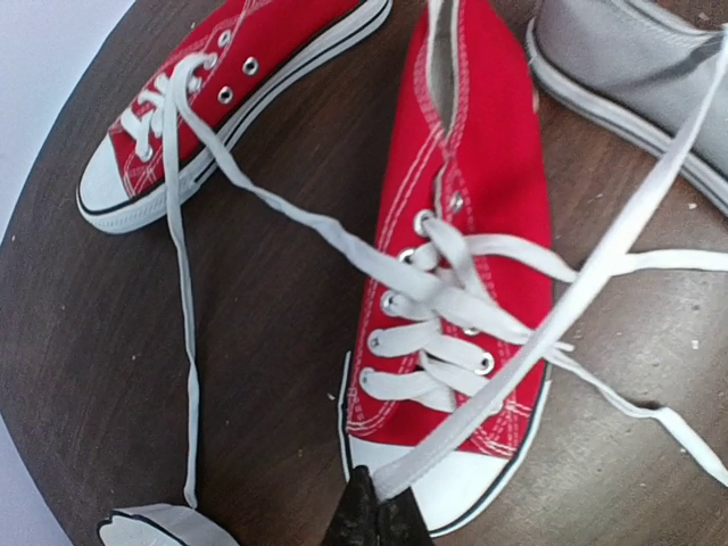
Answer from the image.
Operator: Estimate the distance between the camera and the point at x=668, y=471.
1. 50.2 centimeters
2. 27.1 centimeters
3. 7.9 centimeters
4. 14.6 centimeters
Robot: 4. 14.6 centimeters
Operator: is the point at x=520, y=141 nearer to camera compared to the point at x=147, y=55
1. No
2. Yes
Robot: 2. Yes
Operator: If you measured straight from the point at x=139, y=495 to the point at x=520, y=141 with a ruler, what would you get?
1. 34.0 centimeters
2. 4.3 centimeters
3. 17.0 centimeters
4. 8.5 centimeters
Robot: 1. 34.0 centimeters
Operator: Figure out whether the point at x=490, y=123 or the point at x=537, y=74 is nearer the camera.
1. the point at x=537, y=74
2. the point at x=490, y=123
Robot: 2. the point at x=490, y=123
